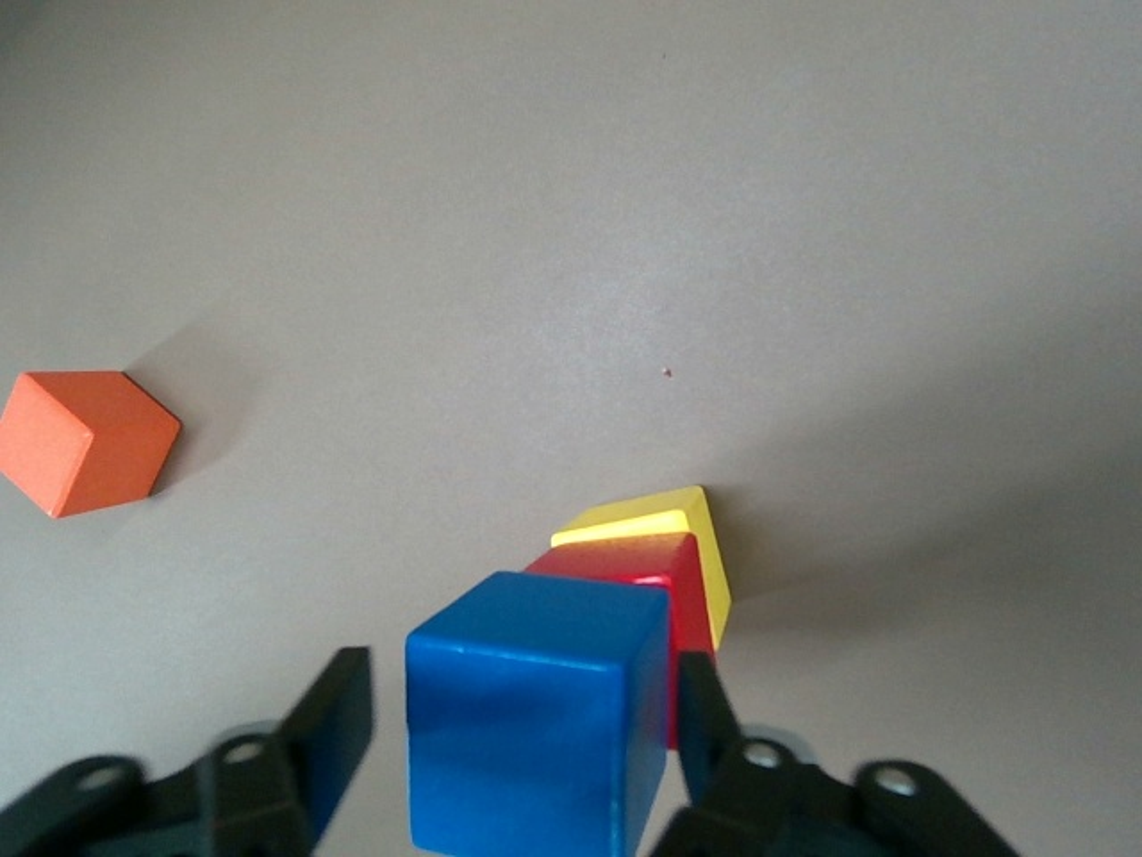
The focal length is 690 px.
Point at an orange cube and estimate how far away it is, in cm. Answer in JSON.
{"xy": [84, 436], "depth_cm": 29.3}
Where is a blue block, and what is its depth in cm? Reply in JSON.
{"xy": [537, 677], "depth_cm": 13.0}
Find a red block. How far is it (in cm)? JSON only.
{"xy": [645, 561], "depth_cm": 18.8}
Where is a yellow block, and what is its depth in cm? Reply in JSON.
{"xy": [680, 509], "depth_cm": 22.7}
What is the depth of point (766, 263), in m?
0.26
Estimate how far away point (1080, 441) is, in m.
0.23
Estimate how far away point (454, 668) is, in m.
0.14
